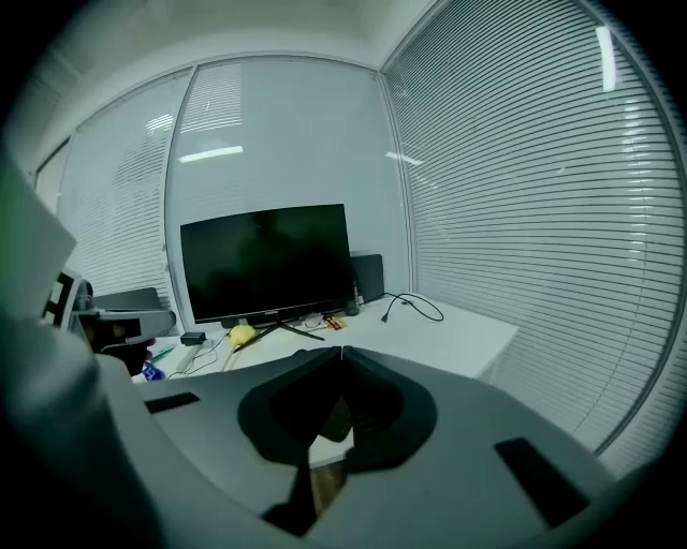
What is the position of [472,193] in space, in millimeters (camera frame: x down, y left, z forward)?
(-325, -527, 530)

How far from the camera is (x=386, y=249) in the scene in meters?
0.873

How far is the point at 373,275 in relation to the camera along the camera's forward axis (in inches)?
31.39

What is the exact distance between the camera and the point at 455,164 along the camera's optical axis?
0.560 meters

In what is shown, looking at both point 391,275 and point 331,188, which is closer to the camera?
point 331,188

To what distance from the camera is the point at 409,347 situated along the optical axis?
44.1 centimetres

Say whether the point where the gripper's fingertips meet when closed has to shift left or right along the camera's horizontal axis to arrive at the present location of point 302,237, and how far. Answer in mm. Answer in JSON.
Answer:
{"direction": "left", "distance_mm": 140}

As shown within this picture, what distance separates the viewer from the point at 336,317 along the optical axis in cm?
68.1

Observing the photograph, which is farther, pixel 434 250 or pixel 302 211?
pixel 434 250

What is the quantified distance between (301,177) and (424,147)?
661mm

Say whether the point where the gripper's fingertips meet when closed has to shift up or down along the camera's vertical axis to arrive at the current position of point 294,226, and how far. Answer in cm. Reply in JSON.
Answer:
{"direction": "up", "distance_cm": 20.7}

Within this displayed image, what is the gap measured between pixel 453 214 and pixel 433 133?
439mm

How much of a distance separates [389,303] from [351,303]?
0.724 feet

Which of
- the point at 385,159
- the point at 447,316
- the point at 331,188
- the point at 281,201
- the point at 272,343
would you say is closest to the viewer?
the point at 272,343

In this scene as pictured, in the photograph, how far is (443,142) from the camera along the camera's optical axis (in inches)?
22.50

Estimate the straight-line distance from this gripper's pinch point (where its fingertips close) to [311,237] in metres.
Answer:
0.484

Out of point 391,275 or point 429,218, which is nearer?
point 429,218

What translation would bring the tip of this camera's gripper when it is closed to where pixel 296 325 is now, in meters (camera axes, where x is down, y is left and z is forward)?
(0.176, 0.200, 0.553)

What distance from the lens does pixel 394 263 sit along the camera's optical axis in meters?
0.902

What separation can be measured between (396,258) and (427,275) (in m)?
0.200

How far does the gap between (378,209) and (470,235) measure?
46.9 centimetres

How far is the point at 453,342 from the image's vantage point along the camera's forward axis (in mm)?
423

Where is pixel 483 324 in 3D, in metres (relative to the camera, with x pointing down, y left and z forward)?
(0.193, -0.507, 0.473)

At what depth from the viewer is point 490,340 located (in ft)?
1.264

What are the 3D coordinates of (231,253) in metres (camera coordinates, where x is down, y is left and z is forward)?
(-0.062, 0.381, 0.477)

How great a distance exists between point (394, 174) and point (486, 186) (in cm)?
51.5

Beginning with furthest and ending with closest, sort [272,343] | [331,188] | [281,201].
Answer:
1. [331,188]
2. [281,201]
3. [272,343]
